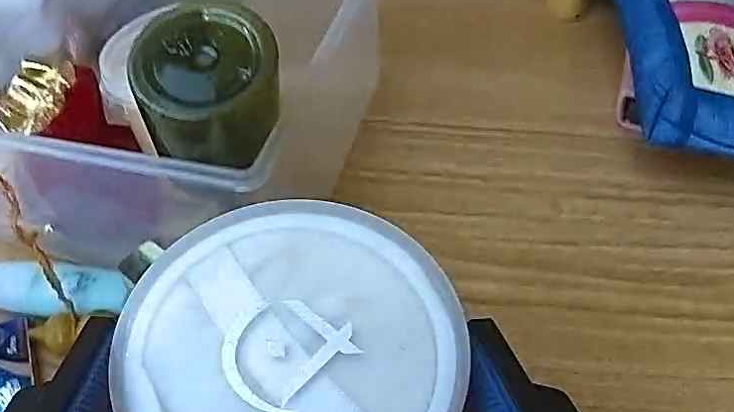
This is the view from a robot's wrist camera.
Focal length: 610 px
Poking the dark green jar @ (205,66) so it moves toward the image's vertical centre line: left or right side?
[A] right [B] left
B
Suppose someone pokes the dark green jar @ (205,66) so it slides right in the picture; does it go toward the centre or away from the centre of the frame?
[A] away from the centre [B] toward the centre
B
